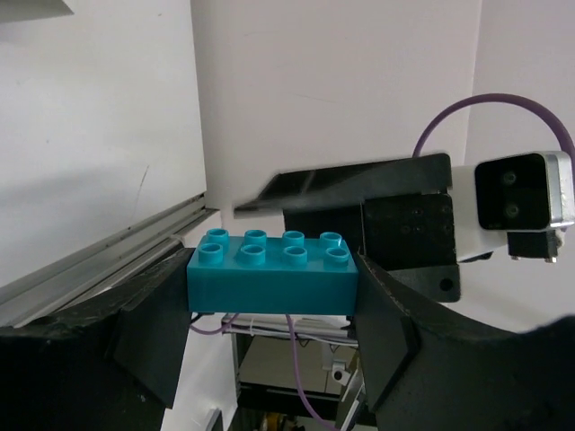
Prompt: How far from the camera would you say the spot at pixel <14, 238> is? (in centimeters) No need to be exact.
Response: 36

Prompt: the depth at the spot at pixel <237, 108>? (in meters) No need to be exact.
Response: 0.78

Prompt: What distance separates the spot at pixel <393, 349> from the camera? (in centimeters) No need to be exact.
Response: 9

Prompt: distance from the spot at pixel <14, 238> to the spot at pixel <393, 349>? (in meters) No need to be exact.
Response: 0.41

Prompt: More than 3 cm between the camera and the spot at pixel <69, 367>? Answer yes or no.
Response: Yes

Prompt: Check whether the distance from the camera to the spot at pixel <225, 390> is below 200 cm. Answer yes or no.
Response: Yes

